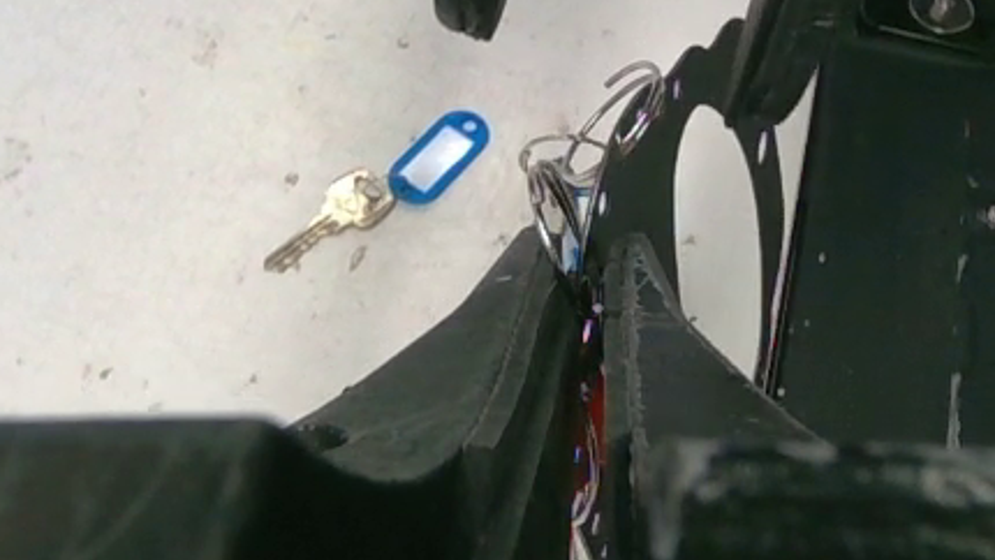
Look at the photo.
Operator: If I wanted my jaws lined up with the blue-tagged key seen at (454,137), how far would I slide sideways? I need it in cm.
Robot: Left 6.5 centimetres
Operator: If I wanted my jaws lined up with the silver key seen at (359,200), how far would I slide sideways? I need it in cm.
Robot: Left 9.8 centimetres
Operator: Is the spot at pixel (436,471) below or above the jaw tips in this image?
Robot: Below
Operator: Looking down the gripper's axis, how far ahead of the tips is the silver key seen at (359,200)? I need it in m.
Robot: 0.142 metres
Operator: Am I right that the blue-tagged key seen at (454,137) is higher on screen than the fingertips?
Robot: Yes
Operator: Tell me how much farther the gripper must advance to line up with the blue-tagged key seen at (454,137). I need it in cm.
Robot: 17.2 centimetres
